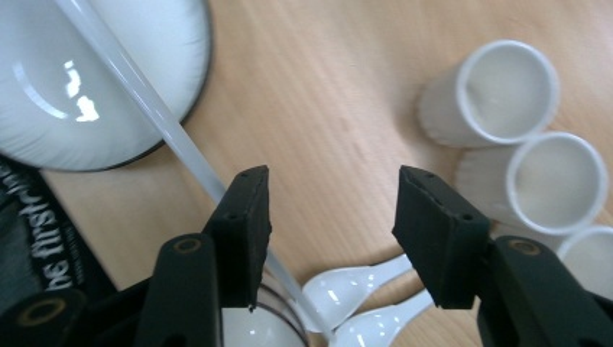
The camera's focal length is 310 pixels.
Camera-to-white plate at pixel (93,80) range? I need it in millimetres. Roughly is fine. Leave out the unit.
Answer: 230
the depth at the point at (346,294)? I need it in millimetres. Roughly is fine. Leave out the unit.
Answer: 244
Please tell me the depth of the point at (100,237) as seen from the camera. I need it in millimetres. Roughly is fine. Leave out the unit.
Answer: 244
I'm wondering how far the point at (100,237) is from the white plate at pixel (93,80). I need it in millimetres. Roughly is fine. Leave out the unit.
Answer: 120
Find the depth of the point at (181,304). I need it in millimetres. Roughly is fine. Leave out the unit.
Answer: 52
depth of the point at (360,164)
I need it in millimetres. Roughly is fine. Leave out the unit.
Answer: 252
